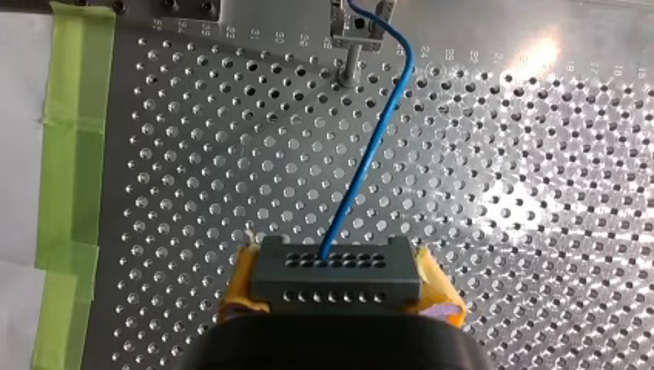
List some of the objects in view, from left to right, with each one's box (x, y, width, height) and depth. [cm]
green tape: [32, 3, 84, 367], 38.2 cm
metal bracket: [330, 0, 65, 51], 25.9 cm

